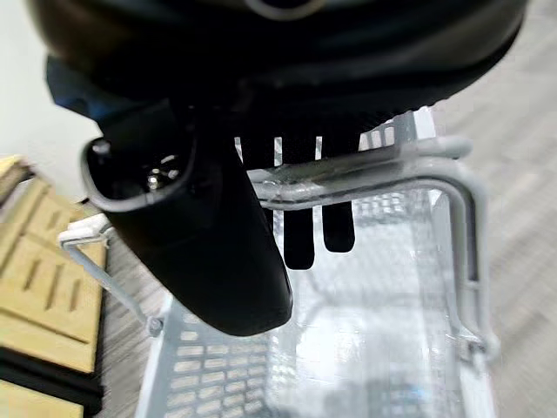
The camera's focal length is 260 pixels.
What depth would a depth sensor at the camera report for point (x=471, y=293)? In millimeters, please. No need to be exact. It's roughly 148 mm from the lens.
Point (x=62, y=367) — depth? In millimeters, please. No need to be exact. Point (x=62, y=367) sits about 863 mm away.
Could you work out the distance between point (x=23, y=320) and point (x=62, y=367)? In millimeters, please. No need to be exact. Just about 202 mm.
